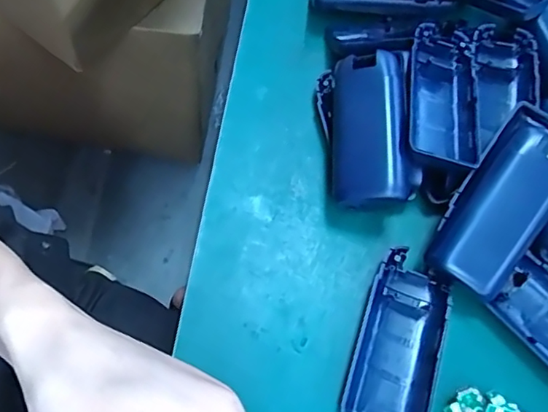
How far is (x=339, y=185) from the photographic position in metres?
0.336

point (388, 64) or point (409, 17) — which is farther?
point (409, 17)

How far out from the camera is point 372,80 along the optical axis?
344mm

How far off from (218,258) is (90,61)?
18.99 inches

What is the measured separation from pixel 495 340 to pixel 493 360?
0.038 ft

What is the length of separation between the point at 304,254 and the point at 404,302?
6.6 centimetres

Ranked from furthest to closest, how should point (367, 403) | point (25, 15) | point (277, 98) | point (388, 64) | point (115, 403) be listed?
point (25, 15)
point (277, 98)
point (388, 64)
point (367, 403)
point (115, 403)

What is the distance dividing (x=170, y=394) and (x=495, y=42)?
322 millimetres

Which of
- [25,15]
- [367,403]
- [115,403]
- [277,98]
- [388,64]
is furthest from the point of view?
[25,15]

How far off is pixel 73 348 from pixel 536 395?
0.260 m

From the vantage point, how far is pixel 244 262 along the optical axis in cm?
34.0

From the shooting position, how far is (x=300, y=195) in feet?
1.193

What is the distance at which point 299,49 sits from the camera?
16.20 inches

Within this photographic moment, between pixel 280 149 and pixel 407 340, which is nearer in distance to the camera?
pixel 407 340

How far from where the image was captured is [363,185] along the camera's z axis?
330 millimetres

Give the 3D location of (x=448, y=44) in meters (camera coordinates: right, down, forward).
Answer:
(0.119, -0.111, 0.371)

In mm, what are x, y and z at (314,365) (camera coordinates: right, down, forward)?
(22, 91, 321)

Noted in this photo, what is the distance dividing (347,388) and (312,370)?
0.85 inches

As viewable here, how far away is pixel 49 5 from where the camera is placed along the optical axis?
59.7 centimetres

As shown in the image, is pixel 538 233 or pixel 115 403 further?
pixel 538 233

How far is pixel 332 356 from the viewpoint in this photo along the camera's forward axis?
1.065ft

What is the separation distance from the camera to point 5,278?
23.7 centimetres

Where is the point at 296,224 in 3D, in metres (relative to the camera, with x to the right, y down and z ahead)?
(0.014, 0.011, 0.355)
